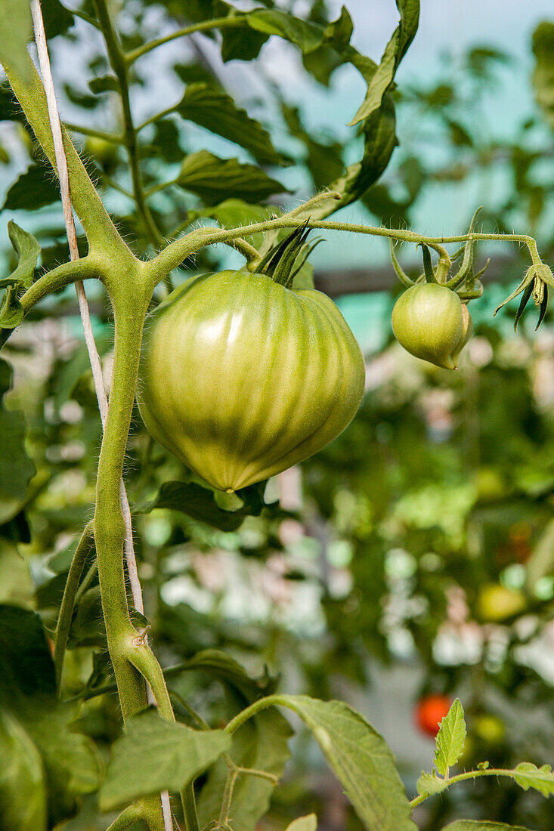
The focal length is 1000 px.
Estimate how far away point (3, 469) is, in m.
0.432
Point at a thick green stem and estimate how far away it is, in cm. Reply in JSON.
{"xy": [289, 220], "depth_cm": 36.6}
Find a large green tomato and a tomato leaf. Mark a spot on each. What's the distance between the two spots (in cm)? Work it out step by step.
Large green tomato: pixel (248, 375), depth ≈ 35.3 cm
Tomato leaf: pixel (157, 758), depth ≈ 30.7 cm
Gap across the image ≈ 12.2 cm
Depth gap = 35.3 - 30.7 = 4.6 cm
Distance = sqrt(gap across the image^2 + depth gap^2) = sqrt(12.2^2 + 4.6^2) = 13.0 cm
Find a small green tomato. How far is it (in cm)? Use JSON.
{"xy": [431, 324], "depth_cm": 36.9}
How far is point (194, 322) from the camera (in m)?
0.357
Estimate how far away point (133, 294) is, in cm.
36.5
